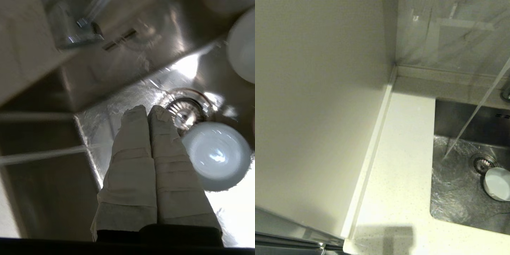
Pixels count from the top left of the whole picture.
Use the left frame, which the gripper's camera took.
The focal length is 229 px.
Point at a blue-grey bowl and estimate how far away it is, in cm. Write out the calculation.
Location: (215, 153)
Endpoints: (205, 121), (235, 185)
Size in the image = √((235 − 205)² + (185 − 121)²) = 71 px
Real size ≈ 13.4 cm
Distance from the camera = focal length × real size ÷ size in the image = 229 × 13.4 ÷ 71 = 43.2 cm
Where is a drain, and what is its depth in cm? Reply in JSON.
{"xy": [187, 107], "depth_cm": 45.4}
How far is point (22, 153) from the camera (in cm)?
40.5
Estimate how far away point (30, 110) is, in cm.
42.1
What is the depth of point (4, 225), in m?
0.360
